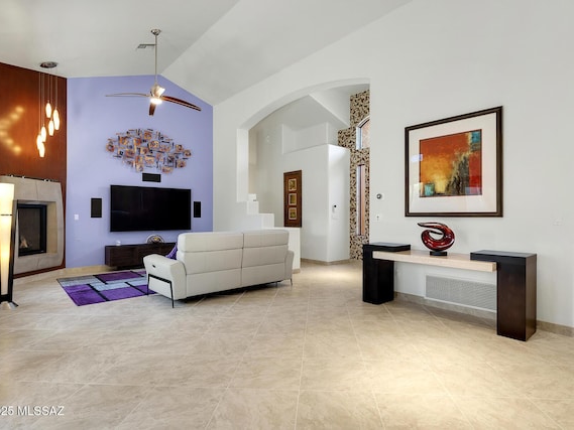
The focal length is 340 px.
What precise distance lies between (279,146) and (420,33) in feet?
18.1

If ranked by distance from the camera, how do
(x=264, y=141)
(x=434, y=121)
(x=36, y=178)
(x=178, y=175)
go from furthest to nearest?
1. (x=264, y=141)
2. (x=178, y=175)
3. (x=36, y=178)
4. (x=434, y=121)

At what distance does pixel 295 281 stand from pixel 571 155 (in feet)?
13.6

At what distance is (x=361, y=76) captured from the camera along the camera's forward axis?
5140 millimetres

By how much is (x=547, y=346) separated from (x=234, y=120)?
7.23m

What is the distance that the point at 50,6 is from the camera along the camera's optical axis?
183 inches

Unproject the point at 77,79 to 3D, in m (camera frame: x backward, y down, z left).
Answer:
(-6.98, -2.73, 4.19)

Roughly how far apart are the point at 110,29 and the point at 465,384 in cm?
666

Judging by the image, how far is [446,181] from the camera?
407cm

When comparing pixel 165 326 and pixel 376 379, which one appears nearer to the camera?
pixel 376 379

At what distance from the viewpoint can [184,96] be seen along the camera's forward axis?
8493 millimetres

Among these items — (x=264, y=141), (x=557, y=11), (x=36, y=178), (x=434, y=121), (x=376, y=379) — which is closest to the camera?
(x=376, y=379)

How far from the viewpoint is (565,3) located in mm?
3166

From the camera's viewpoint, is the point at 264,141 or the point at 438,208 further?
the point at 264,141

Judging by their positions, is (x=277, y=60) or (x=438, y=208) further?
(x=277, y=60)

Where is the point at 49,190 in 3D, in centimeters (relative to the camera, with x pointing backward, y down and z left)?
(-647, -45, 437)

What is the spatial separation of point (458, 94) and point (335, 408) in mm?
3689

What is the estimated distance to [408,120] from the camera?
449 centimetres

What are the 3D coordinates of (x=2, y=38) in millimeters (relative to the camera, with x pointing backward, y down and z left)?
(-5199, -2610, 4195)

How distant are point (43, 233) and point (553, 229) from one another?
782cm

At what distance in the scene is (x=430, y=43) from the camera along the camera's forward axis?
423 cm

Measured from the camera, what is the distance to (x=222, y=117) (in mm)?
8646

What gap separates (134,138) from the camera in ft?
25.1
